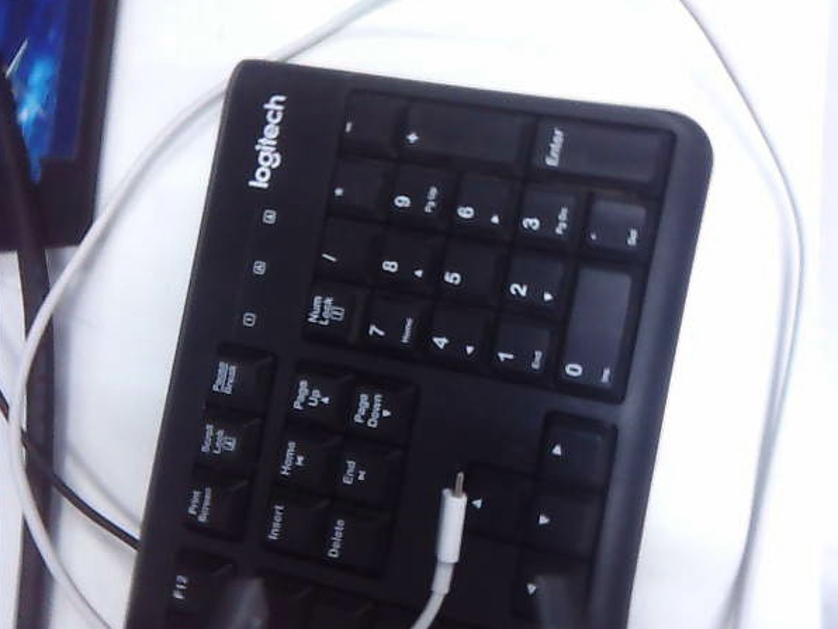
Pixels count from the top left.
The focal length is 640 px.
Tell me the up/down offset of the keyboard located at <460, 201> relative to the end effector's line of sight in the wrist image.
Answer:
Up 2.4 centimeters.
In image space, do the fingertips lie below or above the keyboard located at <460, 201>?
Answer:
Below.
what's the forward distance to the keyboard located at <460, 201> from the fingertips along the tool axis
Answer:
10.9 centimeters.
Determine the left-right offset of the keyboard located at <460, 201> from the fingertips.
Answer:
Right 0.9 centimeters.
